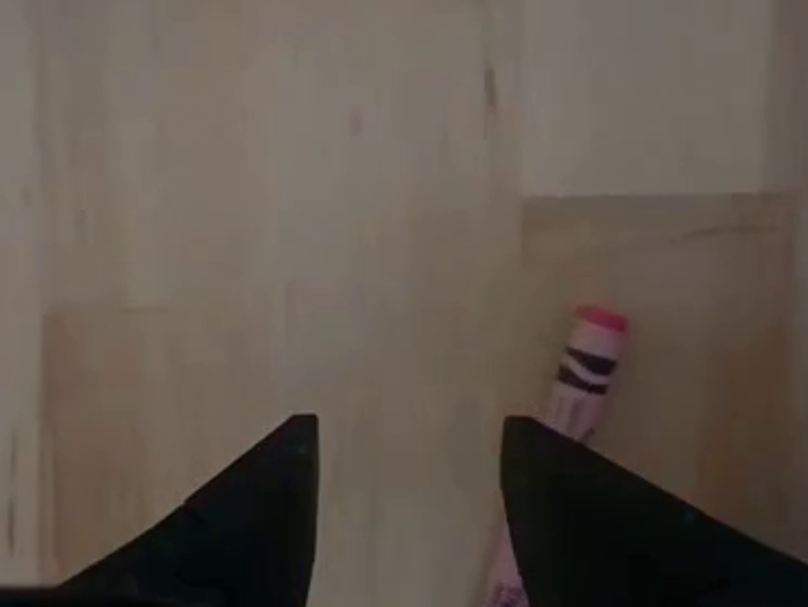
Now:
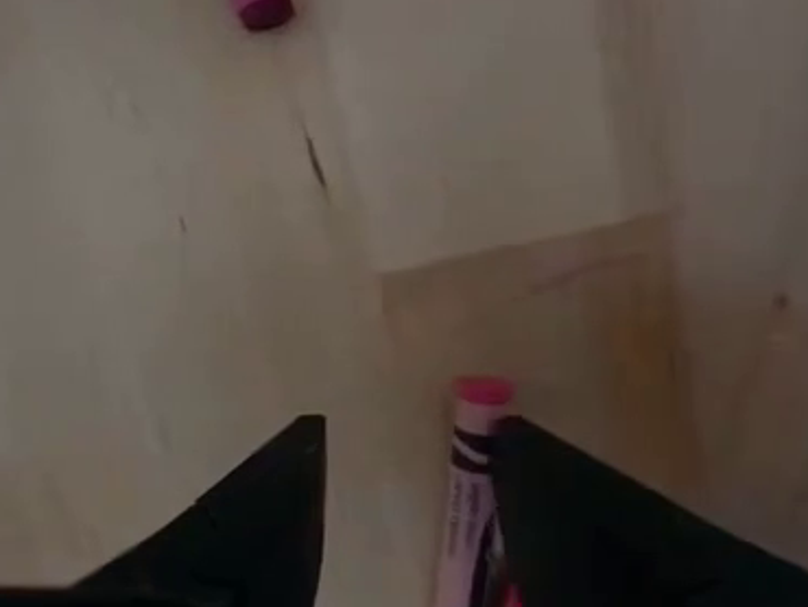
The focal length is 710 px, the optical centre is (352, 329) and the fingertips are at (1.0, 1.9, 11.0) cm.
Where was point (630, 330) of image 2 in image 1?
[745, 294]
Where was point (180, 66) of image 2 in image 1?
out of view
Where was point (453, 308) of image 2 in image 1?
[586, 242]
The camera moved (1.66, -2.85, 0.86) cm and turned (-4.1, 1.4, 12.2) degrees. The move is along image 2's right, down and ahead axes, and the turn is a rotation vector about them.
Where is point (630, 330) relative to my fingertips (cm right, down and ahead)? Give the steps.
Same point in image 1: (745, 294)
Lens distortion: small
Corrected for the turn = (745, 294) rotated by (4.1, -1.4, -12.2) degrees = (705, 163)
Shift in y = 163 - 330 = -167 px
Pixels from centre = 163 - 329 = -166 px
Depth = (focal length * move down - pixels from centre * move ahead) / shift = (710 * (-2.85) - (-166) * 0.86) / (-167) = (-2023.5 - (-142.76)) / (-167) = -1880.74 / (-167) = 11.3 cm
Right of the camera = (x - centre x) * depth / focal length = (630 - 352) * 11.3 / 710 = 4.4 cm
Down from the camera = (y - centre y) * depth / focal length = (330 - 329) * 11.3 / 710 = 0.0 cm
From the fingertips = (right, down, depth) - fingertips = (4.4, 0.0, 11.3) - (1.0, 1.9, 11.0) = (3.4, -1.9, 0.3) cm
Is that point where the fingertips would close? maybe
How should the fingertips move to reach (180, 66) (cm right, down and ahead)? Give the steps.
Same point in image 1: out of view, so can't triangulate
Estimated depth: about 11.1 cm
Right of the camera = (x - centre x) * depth / focal length = (180 - 352) * 11.1 / 710 = -2.7 cm
Down from the camera = (y - centre y) * depth / focal length = (66 - 329) * 11.1 / 710 = -4.1 cm
From the fingertips = (right, down, depth) - fingertips = (-2.7, -4.1, 11.1) - (1.0, 1.9, 11.0) = (-3.7, -6.0, 0.1) cm
Is that point where the fingertips would close? no
